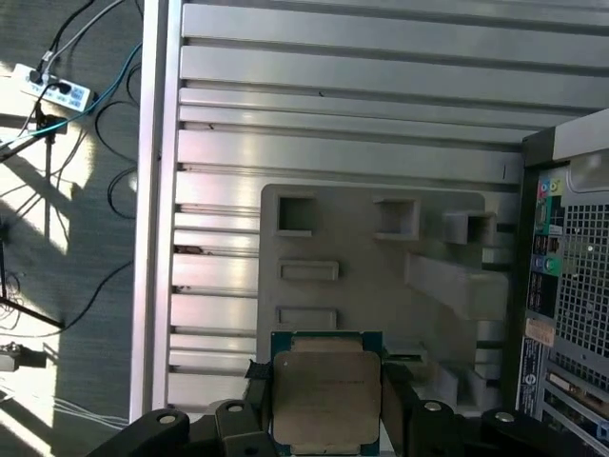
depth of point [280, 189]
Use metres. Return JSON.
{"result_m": 0.331}
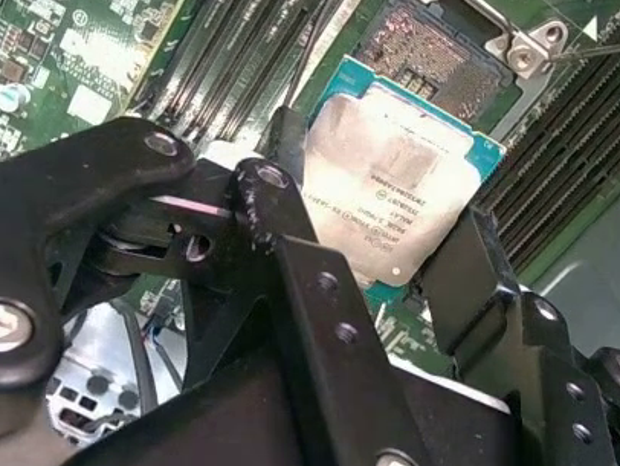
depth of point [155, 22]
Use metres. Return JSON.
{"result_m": 0.211}
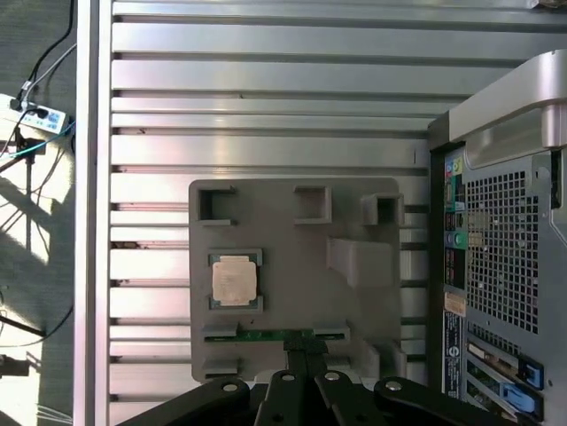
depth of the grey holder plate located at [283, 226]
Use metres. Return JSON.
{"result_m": 0.362}
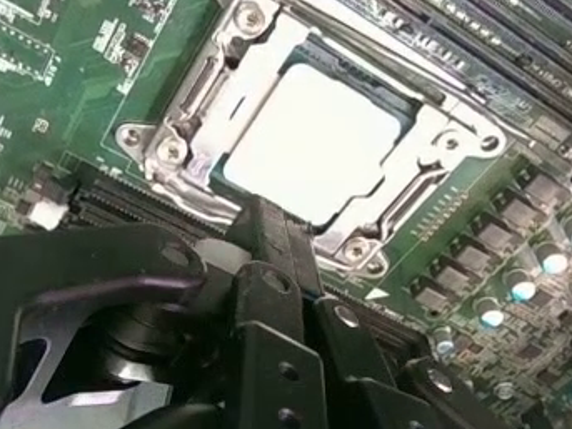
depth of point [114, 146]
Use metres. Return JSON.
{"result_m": 0.208}
